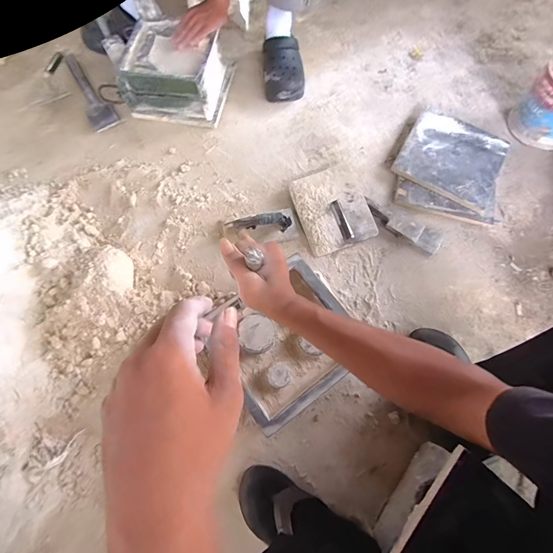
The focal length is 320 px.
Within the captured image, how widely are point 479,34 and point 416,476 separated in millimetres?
1247

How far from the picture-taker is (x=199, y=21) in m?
0.80

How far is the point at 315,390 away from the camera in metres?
0.57

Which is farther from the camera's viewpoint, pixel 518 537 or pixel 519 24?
pixel 519 24

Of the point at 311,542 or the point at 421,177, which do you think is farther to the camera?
the point at 421,177

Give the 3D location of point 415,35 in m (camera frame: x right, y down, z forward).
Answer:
(0.431, -0.747, 1.004)

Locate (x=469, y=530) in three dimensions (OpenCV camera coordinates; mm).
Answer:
(247, 325, 414)

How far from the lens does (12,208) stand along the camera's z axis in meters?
0.78

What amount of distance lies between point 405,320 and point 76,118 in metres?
1.03

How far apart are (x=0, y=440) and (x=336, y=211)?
2.586 ft

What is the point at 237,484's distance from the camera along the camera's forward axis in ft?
2.05

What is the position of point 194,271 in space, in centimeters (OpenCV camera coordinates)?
(-19.3, -1.2, 76.5)

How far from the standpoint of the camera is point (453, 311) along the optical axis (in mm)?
735

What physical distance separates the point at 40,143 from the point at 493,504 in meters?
1.25

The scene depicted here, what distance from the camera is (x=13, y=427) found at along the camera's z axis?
59.9cm

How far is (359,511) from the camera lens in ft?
2.02

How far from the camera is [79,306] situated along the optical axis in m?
0.68

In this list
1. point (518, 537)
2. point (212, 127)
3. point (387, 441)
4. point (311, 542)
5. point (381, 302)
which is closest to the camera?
point (518, 537)

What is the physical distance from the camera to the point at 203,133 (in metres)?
0.88

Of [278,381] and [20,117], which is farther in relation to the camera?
[20,117]

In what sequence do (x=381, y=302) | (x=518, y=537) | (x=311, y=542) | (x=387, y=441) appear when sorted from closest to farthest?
(x=518, y=537), (x=311, y=542), (x=387, y=441), (x=381, y=302)

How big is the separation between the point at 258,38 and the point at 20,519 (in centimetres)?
132.1

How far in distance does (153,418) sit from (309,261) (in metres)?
0.64
